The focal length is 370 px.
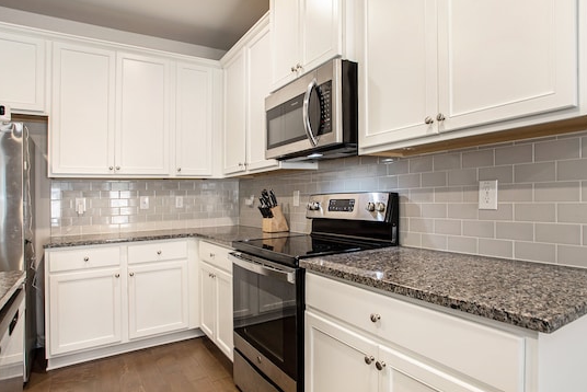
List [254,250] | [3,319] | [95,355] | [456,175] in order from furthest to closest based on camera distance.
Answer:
1. [95,355]
2. [254,250]
3. [456,175]
4. [3,319]

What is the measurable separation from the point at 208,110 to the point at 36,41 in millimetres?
1290

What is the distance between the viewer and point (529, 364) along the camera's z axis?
32.4 inches

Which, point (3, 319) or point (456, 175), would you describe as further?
point (456, 175)

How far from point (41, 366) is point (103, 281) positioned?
70 cm

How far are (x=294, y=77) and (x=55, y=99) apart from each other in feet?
6.08

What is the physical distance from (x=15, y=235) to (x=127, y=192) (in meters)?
1.09

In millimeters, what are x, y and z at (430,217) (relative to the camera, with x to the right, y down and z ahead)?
(646, 100, 1718)

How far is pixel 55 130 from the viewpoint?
273cm

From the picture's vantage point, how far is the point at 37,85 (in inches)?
106

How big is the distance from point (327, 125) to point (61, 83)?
2173 millimetres

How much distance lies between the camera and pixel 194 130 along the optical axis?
3262mm

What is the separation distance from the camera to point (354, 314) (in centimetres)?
131

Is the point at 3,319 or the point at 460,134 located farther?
the point at 460,134

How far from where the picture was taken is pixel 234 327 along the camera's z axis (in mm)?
2208

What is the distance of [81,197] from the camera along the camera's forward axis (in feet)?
10.2

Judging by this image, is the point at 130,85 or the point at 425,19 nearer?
the point at 425,19

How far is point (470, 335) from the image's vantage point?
94 centimetres

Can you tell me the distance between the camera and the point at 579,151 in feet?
4.04

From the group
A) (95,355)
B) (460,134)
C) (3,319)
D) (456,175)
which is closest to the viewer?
(3,319)

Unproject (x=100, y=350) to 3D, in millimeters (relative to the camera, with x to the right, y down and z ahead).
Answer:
(-1409, 1131, 2733)

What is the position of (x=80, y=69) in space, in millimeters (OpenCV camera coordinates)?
(-1597, -950, 2819)

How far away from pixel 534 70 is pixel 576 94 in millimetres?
137
